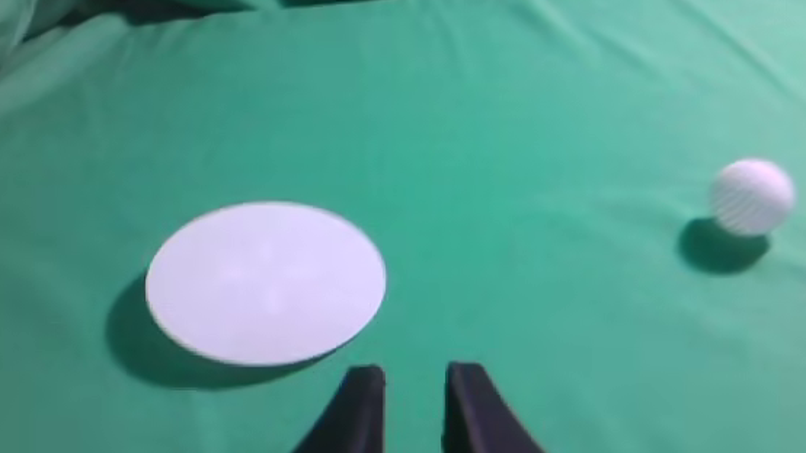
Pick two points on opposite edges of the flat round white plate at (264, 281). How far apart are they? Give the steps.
Actual span ≈ 11.8 cm
Edges: (144, 284), (384, 284)
Span in the image = 384 − 144 = 240 px
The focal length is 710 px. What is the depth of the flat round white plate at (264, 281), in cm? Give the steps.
Distance from the camera = focal length × actual span / span in the image = 710 × 11.8 / 240 = 34.9 cm
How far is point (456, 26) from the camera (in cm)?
62.5
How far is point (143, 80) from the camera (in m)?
0.57
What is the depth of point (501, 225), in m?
0.40
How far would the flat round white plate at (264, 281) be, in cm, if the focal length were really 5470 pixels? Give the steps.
Distance from the camera = focal length × actual span / span in the image = 5470 × 11.8 / 240 = 268.9 cm
